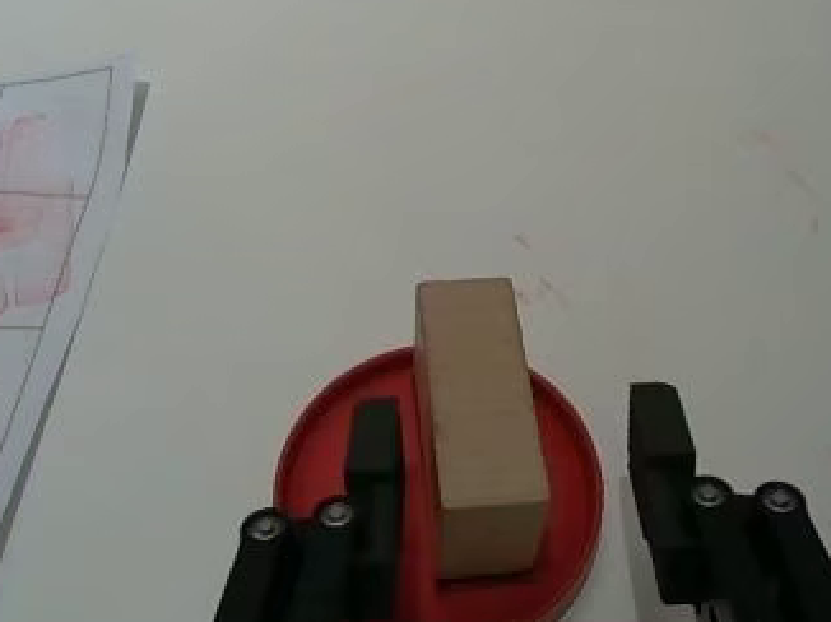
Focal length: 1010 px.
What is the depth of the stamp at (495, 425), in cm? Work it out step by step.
Actual size ≈ 1.7 cm
Opposite edges: (433, 433), (537, 421)
Size in the image = √((537 - 433)² + (433 - 421)²) = 105 px
Distance from the camera = focal length · actual size / size in the image = 1010 · 1.7 / 105 = 16.4 cm
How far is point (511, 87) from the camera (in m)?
0.27
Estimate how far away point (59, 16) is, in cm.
27.9
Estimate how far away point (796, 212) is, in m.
0.25
